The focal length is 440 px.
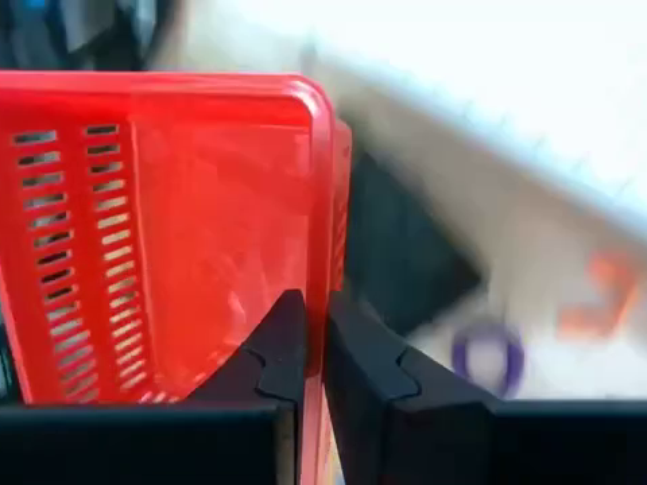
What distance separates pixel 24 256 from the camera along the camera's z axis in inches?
5.65

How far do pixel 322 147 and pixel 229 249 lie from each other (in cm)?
9.2

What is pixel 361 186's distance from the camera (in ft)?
1.216

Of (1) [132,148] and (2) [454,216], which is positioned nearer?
(1) [132,148]

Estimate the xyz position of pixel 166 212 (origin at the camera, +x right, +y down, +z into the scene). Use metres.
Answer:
(-0.065, -0.013, 0.176)

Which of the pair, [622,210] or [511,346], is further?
[511,346]

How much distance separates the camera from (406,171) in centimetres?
35.0

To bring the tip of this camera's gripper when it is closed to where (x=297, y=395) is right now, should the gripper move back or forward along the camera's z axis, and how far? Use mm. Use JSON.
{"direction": "back", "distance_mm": 49}

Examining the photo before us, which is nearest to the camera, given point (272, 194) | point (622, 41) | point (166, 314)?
point (272, 194)

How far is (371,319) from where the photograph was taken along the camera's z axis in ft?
0.290

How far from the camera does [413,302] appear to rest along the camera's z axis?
0.349 metres

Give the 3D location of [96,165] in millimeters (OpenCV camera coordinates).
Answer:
(-89, -30, 163)

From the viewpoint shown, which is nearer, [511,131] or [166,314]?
[166,314]

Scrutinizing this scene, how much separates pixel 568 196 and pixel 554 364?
10.9cm

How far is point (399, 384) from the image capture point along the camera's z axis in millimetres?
64

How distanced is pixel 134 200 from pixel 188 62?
1.212ft

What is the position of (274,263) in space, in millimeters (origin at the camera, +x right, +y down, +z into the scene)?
(-19, 8, 168)

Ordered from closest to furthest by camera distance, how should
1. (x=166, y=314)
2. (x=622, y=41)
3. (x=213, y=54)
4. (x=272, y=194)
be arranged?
(x=272, y=194), (x=166, y=314), (x=622, y=41), (x=213, y=54)

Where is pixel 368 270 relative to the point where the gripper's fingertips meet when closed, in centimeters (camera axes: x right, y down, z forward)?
(3.7, 0.5, 26.0)

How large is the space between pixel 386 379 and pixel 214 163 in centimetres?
12.2

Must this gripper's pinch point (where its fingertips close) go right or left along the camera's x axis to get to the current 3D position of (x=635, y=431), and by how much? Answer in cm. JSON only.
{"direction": "right", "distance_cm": 2.5}

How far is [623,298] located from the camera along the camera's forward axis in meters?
0.279

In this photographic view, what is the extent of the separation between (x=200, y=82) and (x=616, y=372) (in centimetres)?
29.7

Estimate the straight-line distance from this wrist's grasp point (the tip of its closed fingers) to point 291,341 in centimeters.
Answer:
3.4

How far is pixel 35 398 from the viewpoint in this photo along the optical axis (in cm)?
15.1

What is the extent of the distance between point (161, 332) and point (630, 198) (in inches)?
10.83

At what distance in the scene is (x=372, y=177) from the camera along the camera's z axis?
0.365 metres
